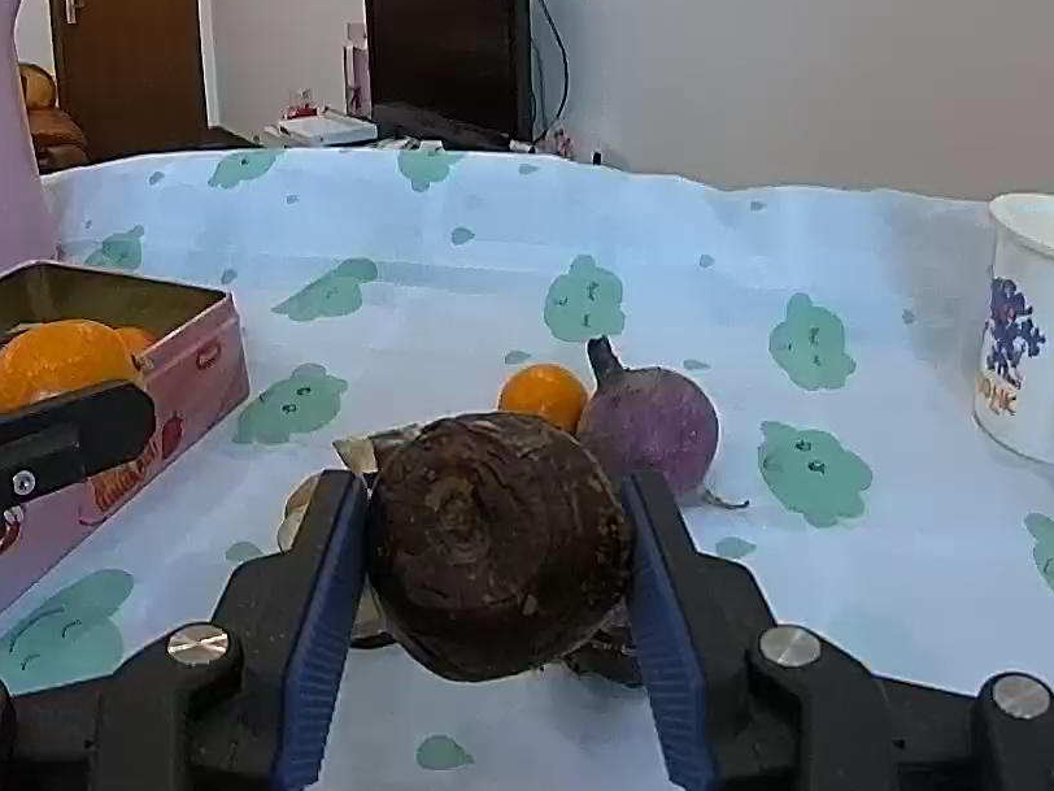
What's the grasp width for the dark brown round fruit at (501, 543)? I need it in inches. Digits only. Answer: 1.4
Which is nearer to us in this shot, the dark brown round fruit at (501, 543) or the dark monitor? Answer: dark brown round fruit
